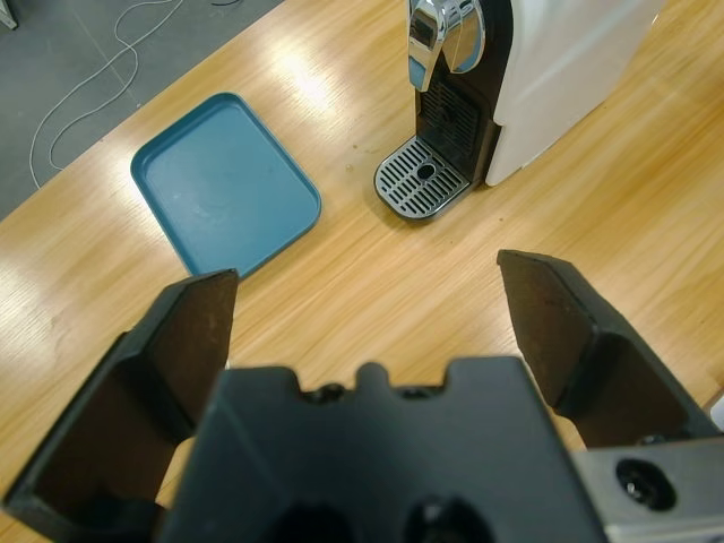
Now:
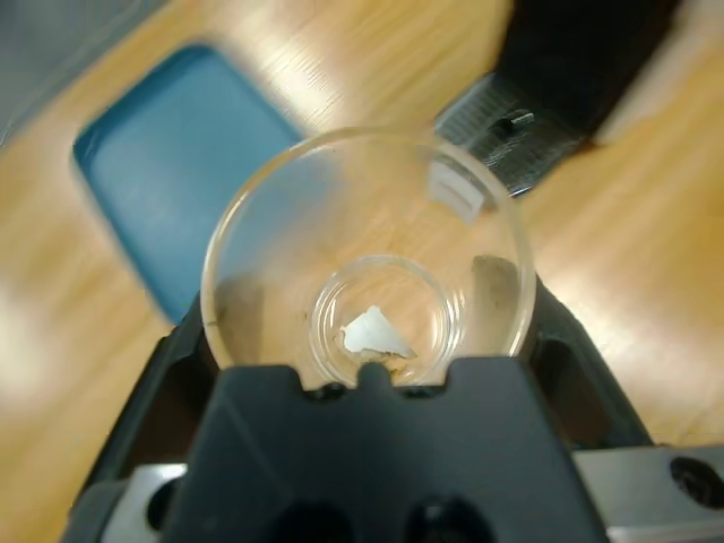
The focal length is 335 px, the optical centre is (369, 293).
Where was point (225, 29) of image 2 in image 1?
[248, 80]
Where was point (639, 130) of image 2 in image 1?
[521, 177]
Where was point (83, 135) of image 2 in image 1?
[140, 150]
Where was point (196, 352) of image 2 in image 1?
on the gripper
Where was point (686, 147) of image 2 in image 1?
[551, 190]
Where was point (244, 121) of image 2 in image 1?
[258, 150]
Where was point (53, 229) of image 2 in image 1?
[115, 216]
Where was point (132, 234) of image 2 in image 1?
[174, 224]
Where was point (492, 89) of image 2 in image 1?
[421, 146]
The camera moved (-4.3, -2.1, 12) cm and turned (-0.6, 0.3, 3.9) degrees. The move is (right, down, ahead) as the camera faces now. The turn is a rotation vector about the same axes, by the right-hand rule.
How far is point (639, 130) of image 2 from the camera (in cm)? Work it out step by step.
Match in image 1: (521, 177)
Lens distortion: small
With the camera's turn undone = (521, 177) rotated by (0.6, -0.3, -3.9) degrees = (511, 163)
Parallax in x = 511 - 639 = -128 px
Pixels from centre = 511 - 369 = 142 px
Depth = (focal length * move right - pixels from centre * move ahead) / parallax = (335 * (-4.3) - 142 * 12) / (-128) = (-1440.5 - 1704) / (-128) = -3144.5 / (-128) = 24.6 cm
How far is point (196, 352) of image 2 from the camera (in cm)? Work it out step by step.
Match in image 1: it moves with the camera, so can't triangulate
Depth ≈ 8.4 cm
